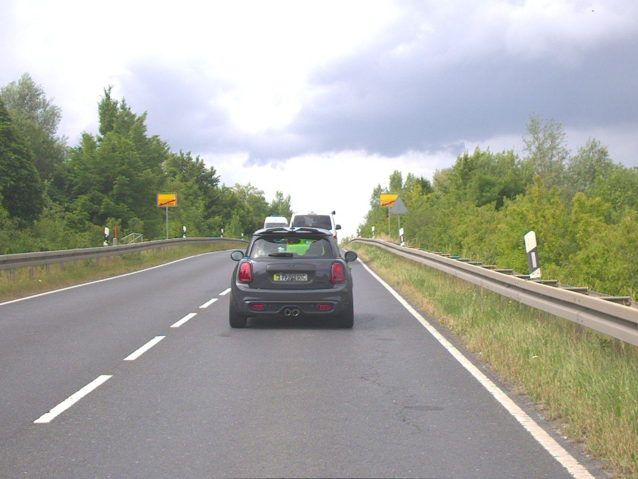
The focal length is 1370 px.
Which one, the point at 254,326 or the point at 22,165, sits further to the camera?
the point at 22,165

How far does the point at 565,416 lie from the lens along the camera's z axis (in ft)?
33.8

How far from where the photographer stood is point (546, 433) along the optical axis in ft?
32.1

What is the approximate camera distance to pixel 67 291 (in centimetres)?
2841

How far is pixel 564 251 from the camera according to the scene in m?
28.8

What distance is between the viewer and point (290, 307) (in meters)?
18.3

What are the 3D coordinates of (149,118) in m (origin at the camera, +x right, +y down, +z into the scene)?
(-9.27, -6.59, 74.87)

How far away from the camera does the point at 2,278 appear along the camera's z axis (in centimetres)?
2884

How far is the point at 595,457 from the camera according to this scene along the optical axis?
8.73m

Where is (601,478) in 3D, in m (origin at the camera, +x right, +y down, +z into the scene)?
(1.68, 1.41, 8.12)

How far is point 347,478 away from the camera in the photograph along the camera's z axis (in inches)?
319

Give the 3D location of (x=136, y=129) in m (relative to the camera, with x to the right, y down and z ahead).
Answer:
(-10.00, -5.99, 75.14)

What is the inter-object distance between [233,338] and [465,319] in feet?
12.2

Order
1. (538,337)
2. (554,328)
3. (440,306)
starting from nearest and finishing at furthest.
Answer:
(538,337)
(554,328)
(440,306)

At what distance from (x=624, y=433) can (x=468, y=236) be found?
1394 inches

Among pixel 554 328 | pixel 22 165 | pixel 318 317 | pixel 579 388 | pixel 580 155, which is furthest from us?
pixel 580 155

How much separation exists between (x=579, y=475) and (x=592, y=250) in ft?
66.1

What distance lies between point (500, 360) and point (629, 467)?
20.5ft

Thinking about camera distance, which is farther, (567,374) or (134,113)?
(134,113)

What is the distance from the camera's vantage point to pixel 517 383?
12649mm

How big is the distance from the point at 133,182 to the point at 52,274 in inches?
1558

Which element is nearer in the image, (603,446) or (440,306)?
(603,446)

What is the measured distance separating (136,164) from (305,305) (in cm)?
5479
